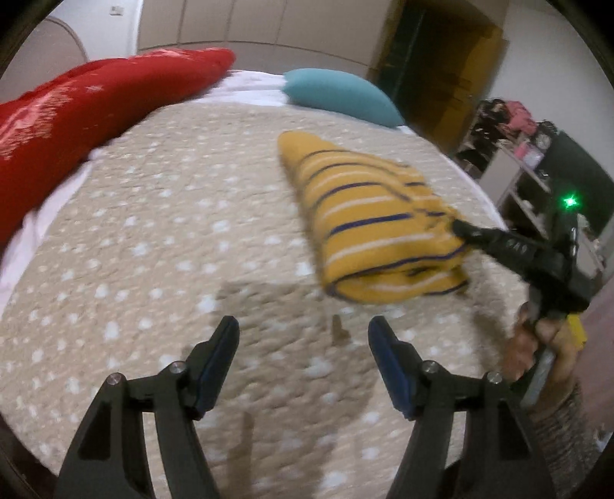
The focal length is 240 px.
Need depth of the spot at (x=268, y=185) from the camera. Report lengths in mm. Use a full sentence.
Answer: In camera coordinates, the spot at (x=268, y=185) has a depth of 312 mm.
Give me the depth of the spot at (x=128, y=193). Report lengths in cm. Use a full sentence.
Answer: The spot at (x=128, y=193) sits 24.5 cm from the camera.
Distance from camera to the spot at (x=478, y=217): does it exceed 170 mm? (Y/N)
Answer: Y.
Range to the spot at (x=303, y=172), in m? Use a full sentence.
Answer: From the lens, the spot at (x=303, y=172) is about 0.273 m away.
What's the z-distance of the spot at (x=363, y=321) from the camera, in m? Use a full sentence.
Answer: Seen from the camera, the spot at (x=363, y=321) lies at a depth of 0.204 m.
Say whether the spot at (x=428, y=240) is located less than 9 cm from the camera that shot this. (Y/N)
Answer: N.
